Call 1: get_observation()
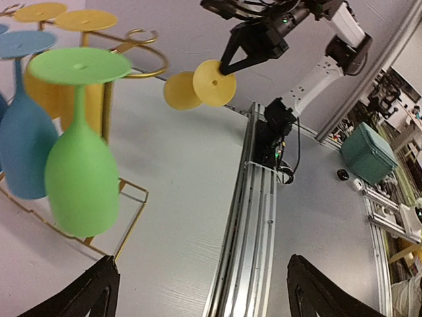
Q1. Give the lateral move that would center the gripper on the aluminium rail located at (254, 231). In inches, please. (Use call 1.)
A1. Maybe 4.3 inches right.

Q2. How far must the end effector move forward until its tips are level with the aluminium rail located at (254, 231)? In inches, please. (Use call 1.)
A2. 11.7 inches in the pointing direction.

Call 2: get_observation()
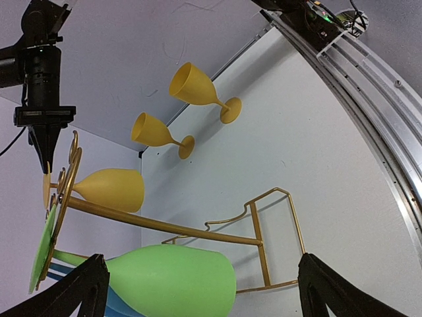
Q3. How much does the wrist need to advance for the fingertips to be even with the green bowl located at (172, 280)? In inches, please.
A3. Estimated 1.7 inches.

